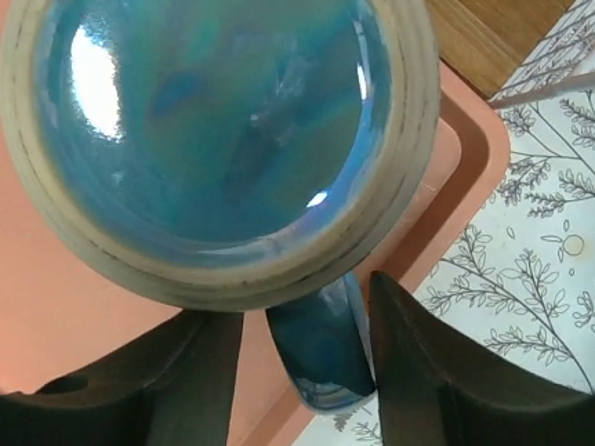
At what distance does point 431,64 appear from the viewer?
9.7cm

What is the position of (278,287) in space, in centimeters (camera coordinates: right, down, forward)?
(-0.4, 1.2, 10.3)

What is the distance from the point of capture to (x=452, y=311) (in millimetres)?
237

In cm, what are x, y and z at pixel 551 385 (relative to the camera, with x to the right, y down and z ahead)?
(3.5, 2.3, 7.4)

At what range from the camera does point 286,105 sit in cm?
9.5

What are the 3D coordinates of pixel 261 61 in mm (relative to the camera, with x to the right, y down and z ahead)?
(-6, -28, 94)

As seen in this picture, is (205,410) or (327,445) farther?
(327,445)

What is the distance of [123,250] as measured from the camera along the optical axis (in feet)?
0.332

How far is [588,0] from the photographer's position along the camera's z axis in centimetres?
21.0

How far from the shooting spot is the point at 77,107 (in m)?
0.097

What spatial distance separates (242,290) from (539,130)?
0.171m

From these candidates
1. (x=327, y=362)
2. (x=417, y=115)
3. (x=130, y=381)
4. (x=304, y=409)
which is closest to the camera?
(x=130, y=381)

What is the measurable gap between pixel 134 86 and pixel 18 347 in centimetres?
17.9

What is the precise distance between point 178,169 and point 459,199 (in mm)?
126

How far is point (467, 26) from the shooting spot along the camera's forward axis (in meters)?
0.204

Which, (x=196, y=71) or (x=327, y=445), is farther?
(x=327, y=445)

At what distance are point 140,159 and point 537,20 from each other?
173mm

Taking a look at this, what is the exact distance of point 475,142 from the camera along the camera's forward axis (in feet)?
0.644

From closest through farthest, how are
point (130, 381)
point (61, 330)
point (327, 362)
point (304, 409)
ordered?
point (130, 381) → point (327, 362) → point (304, 409) → point (61, 330)

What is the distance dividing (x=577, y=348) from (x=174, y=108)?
0.216 m

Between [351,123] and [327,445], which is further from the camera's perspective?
[327,445]

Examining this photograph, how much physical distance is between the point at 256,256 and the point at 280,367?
0.454ft

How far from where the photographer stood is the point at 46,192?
101 mm
